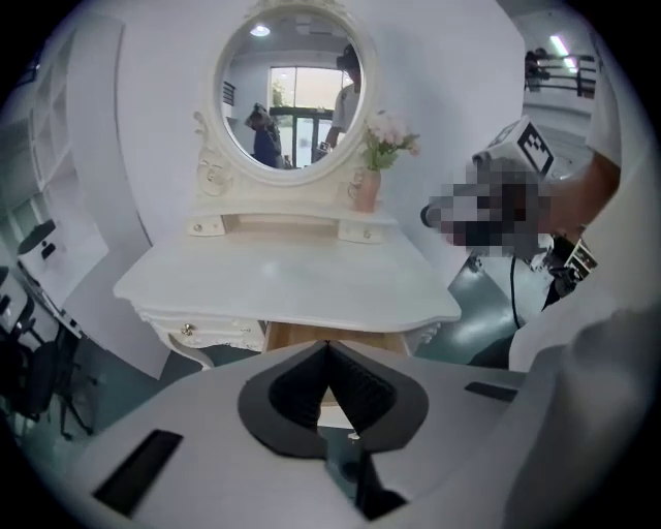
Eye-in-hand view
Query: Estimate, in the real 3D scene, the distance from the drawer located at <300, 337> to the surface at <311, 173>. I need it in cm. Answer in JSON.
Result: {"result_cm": 49.2}
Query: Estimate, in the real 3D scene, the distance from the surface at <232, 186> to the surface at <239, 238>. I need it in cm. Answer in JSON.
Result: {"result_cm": 19.6}
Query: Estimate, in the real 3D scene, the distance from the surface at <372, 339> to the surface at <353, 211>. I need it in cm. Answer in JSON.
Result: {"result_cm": 39.4}
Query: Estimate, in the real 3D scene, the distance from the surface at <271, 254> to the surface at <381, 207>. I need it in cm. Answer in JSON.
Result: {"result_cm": 43.5}
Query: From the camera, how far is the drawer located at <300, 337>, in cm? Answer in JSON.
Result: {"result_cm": 38.2}
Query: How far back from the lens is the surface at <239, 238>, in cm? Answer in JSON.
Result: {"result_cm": 46.6}
